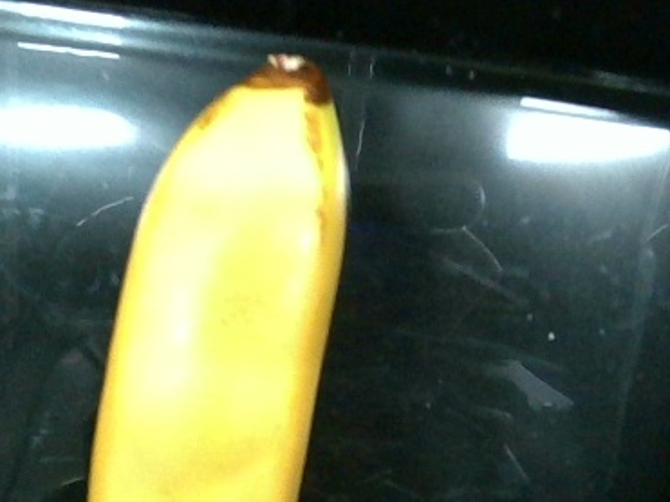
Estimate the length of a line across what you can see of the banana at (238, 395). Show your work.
Actual size ~ 3.4 cm
Edges: (103, 394), (314, 396)
Apparent size = sqrt((314 - 103)**2 + (396 - 394)**2) = 211 px
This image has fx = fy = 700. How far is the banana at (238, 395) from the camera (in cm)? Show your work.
Depth = focal length * actual size / apparent size = 700 * 3.4 / 211 = 11.3 cm
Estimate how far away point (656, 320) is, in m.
0.14
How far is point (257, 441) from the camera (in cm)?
11.2
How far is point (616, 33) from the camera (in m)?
0.12
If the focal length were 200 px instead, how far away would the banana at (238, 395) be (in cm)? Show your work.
Depth = focal length * actual size / apparent size = 200 * 3.4 / 211 = 3.2 cm
